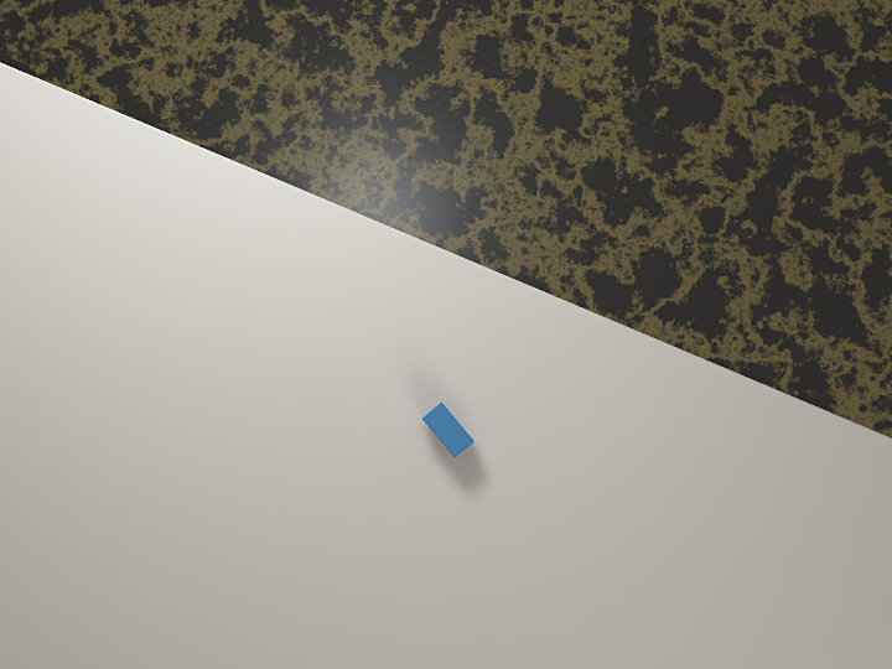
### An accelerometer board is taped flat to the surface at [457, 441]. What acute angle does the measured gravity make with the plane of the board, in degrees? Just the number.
90

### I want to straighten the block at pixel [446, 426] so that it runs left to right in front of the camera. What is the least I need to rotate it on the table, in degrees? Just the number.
50

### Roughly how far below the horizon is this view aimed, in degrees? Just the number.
85

